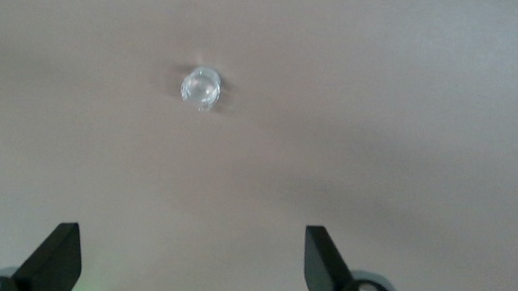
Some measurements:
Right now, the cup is 34.8 centimetres from the gripper tips.
